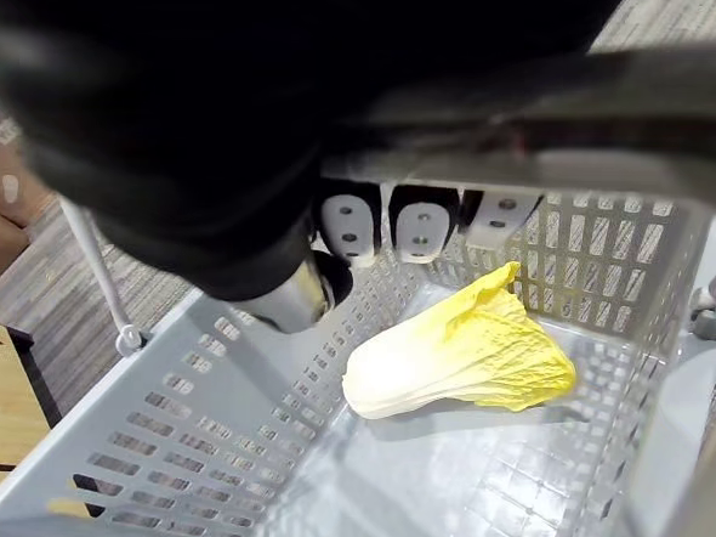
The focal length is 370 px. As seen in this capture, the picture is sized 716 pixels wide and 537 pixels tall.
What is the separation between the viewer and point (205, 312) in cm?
22.3

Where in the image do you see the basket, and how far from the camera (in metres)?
(200, 445), 0.246 metres

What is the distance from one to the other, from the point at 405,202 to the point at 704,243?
0.16m

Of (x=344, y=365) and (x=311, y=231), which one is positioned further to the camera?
(x=344, y=365)

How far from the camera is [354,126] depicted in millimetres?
62

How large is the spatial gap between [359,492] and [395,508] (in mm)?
31

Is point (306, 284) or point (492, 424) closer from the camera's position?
point (306, 284)

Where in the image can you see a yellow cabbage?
[466,362]

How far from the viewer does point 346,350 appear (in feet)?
1.07

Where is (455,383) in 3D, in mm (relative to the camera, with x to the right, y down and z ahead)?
(77, 90, 285)

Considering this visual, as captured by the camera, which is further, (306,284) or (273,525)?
(273,525)

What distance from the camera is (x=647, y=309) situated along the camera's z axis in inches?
9.89

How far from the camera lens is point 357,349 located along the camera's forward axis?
12.92 inches

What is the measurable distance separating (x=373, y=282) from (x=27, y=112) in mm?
287

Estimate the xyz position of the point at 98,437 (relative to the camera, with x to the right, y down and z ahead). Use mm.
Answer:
(-142, 93, 198)

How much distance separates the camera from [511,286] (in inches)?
12.33

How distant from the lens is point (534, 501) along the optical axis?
0.850 feet

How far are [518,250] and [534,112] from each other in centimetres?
26.0

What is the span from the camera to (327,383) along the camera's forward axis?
0.32 m
